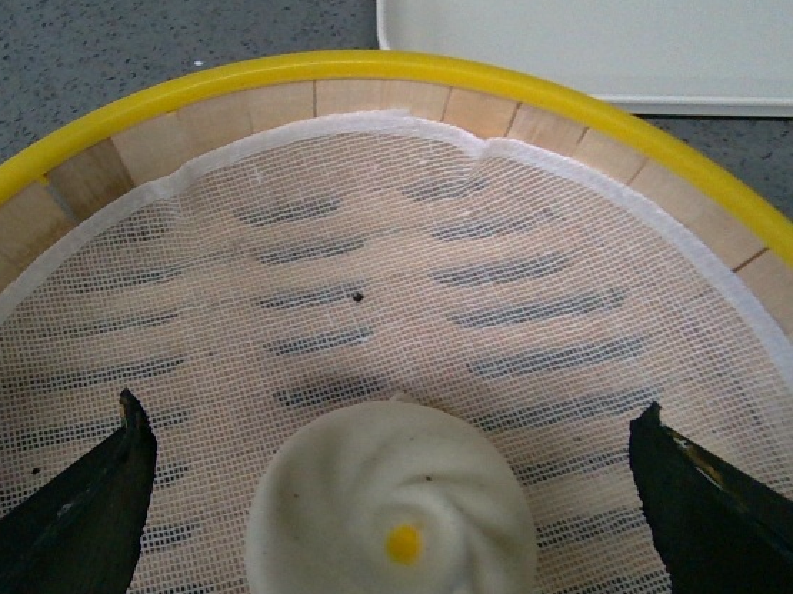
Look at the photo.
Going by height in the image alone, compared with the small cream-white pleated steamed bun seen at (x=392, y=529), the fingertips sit higher.
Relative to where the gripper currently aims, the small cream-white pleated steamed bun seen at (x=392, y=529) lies 0.1 centimetres right and 0.9 centimetres down.
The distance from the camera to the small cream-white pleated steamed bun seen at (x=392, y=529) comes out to 9.6 centimetres.
